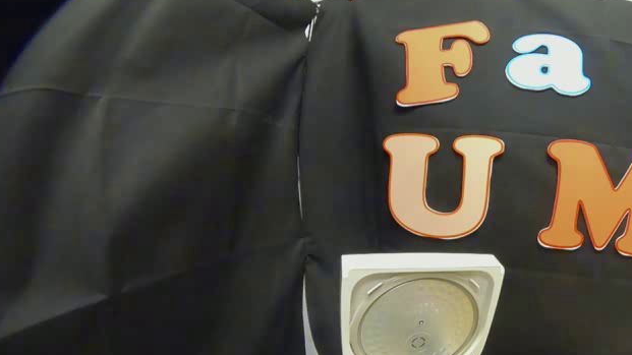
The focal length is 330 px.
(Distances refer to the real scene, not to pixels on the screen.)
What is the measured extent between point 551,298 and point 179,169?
95.3cm

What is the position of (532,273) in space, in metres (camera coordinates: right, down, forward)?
(0.520, 0.258, 0.629)

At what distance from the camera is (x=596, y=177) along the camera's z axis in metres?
0.561

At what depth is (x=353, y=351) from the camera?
0.401 metres

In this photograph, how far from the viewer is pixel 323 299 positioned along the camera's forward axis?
3.233 ft

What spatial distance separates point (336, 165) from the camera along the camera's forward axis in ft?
3.264

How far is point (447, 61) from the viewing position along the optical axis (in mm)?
830

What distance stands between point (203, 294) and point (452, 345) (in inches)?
22.01

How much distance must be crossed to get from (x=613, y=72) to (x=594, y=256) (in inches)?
23.12

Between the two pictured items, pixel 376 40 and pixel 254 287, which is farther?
pixel 376 40

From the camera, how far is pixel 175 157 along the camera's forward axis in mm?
675

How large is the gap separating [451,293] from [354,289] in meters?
0.136

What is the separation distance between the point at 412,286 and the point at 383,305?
49 mm

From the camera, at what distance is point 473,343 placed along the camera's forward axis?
391 mm

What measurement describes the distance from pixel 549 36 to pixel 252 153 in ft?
2.934

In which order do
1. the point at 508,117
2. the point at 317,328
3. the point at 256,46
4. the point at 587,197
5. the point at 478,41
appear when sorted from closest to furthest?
the point at 587,197 < the point at 508,117 < the point at 478,41 < the point at 256,46 < the point at 317,328

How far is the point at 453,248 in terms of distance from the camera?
2.509 ft

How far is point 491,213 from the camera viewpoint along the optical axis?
71.1cm

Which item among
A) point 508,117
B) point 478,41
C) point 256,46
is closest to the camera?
point 508,117

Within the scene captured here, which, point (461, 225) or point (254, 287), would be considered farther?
point (254, 287)

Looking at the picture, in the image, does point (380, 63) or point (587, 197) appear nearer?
point (587, 197)

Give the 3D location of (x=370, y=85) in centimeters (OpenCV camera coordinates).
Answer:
(14.5, -31.9, 96.1)

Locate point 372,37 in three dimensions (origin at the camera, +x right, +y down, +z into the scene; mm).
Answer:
(134, -525, 977)
